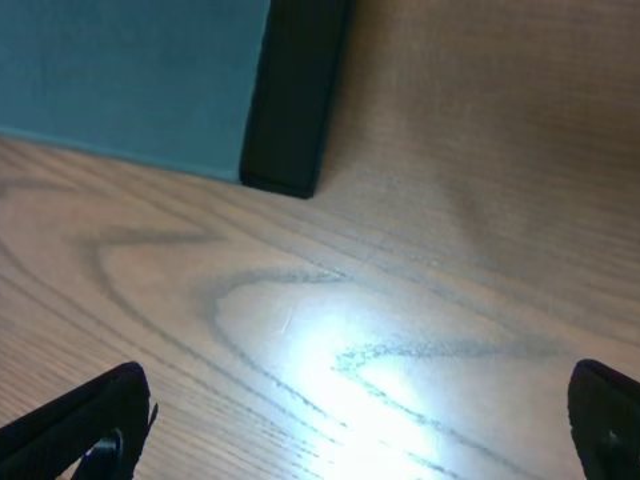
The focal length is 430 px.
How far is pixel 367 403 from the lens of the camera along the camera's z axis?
0.775ft

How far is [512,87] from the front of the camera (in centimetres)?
20.7

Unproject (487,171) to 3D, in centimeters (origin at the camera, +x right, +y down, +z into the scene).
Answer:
(8.5, -3.5, 21.2)

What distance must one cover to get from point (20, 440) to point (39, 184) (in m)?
0.302

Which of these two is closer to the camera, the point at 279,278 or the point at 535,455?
the point at 535,455

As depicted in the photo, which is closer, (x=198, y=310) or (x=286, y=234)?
(x=286, y=234)

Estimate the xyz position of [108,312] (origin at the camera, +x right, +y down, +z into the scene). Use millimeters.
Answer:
(-140, 48, 298)

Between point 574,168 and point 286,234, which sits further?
point 286,234

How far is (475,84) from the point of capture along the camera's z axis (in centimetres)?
21.4

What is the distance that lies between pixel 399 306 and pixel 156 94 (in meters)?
0.152

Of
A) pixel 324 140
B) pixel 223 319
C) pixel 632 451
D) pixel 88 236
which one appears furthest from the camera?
pixel 88 236

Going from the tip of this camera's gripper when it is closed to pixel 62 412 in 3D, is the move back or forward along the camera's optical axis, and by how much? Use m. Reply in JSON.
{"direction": "back", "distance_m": 0.020}

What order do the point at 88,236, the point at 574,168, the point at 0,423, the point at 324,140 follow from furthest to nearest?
the point at 0,423 > the point at 88,236 > the point at 324,140 > the point at 574,168

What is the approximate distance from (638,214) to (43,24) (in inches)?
11.14

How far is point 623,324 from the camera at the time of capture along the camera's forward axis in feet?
0.627

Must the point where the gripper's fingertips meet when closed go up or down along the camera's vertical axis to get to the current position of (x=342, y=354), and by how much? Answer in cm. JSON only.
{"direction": "down", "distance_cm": 2.9}

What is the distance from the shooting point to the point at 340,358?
0.791 ft

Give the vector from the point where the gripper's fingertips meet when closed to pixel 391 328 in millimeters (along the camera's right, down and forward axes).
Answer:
(32, 13, 136)

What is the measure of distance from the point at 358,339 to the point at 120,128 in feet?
0.505

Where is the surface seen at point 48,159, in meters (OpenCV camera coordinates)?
(-0.189, -0.056, 0.315)

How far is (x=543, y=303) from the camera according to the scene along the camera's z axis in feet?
0.667

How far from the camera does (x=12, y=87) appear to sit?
0.679 feet

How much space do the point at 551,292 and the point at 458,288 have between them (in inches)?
1.75

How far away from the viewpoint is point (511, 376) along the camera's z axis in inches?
8.23

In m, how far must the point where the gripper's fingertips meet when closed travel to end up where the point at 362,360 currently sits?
0.146

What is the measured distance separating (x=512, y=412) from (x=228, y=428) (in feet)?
0.540

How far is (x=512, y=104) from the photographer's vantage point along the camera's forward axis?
0.680ft
